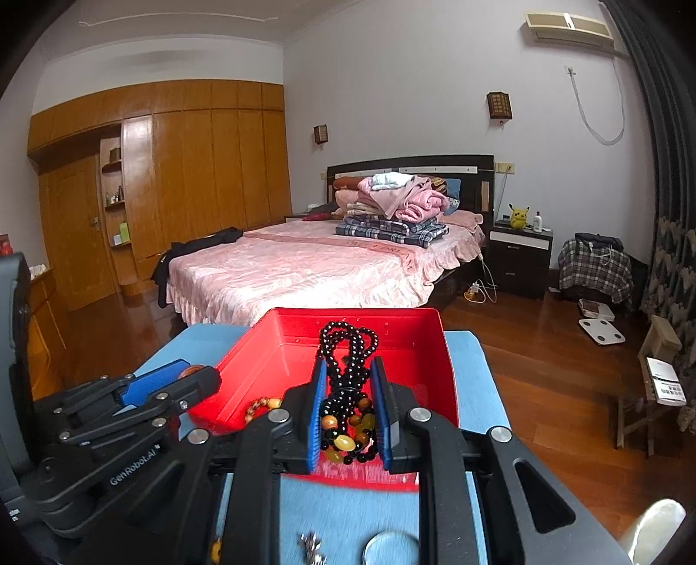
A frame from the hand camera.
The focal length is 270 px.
If I drew a straight line from the spot at (x=217, y=425) to the spot at (x=500, y=347), how long would it be in centimeters?
=> about 130.0 cm
How much distance separates the camera from the spot at (x=221, y=281) in centimeters?
=> about 88.3 cm
Check if the spot at (x=217, y=425) is closer to camera than the spot at (x=160, y=228).
=> yes
In three-dimensional space, how far apart are the spot at (x=221, y=281) and the spot at (x=359, y=374) in centimeters?
=> about 90.3 cm
How much more distant from the viewpoint is the spot at (x=359, y=374) than the spot at (x=286, y=445) in centimeters?
=> about 4.8 cm
